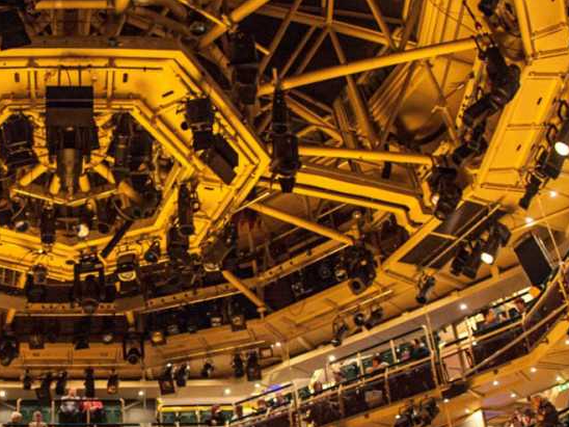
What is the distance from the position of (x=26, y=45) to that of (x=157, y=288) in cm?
1100

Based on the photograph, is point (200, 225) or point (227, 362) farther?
point (227, 362)

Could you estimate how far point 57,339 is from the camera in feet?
101

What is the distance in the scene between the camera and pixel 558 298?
76.0 ft

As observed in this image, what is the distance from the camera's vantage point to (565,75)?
18.5 m

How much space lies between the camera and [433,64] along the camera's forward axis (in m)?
23.7

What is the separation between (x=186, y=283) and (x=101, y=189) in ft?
17.4

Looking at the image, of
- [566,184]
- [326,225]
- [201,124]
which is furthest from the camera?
[326,225]

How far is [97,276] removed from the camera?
1071 inches

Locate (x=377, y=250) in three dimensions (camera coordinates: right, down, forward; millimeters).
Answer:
(2235, 956, 27314)

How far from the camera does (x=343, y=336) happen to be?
29762mm

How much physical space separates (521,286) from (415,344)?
9.69 ft

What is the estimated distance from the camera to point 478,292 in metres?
28.8

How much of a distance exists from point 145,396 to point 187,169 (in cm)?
1382

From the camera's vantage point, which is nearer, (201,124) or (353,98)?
(201,124)

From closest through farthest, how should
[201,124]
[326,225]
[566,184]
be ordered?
[201,124] → [566,184] → [326,225]

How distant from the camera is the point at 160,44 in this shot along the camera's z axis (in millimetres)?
18123

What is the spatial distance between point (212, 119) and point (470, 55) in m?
5.98

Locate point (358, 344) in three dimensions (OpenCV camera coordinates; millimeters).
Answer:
(2081, 3779, 31323)

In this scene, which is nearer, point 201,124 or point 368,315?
point 201,124

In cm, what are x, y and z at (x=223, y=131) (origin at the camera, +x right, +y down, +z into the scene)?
(-116, -152, 2023)

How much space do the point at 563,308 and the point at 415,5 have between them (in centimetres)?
671

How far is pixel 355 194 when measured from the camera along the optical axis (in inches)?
885
